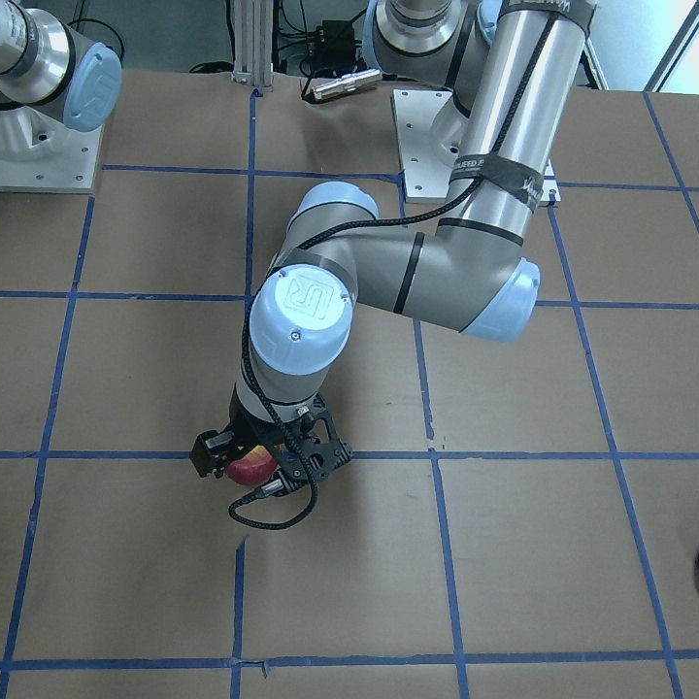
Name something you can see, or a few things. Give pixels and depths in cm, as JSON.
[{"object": "aluminium frame post", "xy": [252, 21], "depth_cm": 109.2}]
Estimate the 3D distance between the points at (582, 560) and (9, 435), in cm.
72.0
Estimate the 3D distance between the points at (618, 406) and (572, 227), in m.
0.311
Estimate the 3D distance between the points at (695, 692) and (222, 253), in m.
0.799
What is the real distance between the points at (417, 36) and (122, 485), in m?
0.704
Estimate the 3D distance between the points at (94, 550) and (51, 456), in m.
0.133
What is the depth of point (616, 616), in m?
0.774
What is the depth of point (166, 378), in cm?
90.5
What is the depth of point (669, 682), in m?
0.745
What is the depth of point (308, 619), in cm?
76.0
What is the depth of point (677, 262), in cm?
103.9
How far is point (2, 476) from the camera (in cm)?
82.7
